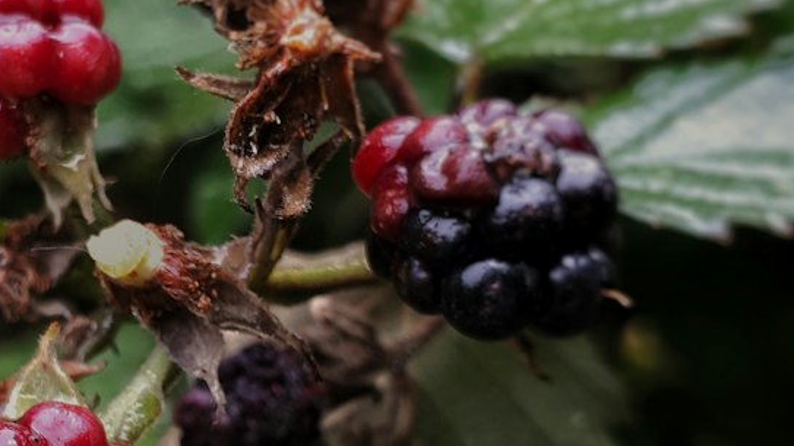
| width of the black ripe blackberry at pixel x=492, y=218 | 1.6 centimetres |
| the black ripe blackberry at pixel x=492, y=218 → the shriveled berry at pixel x=253, y=414 length | 2.2 centimetres |
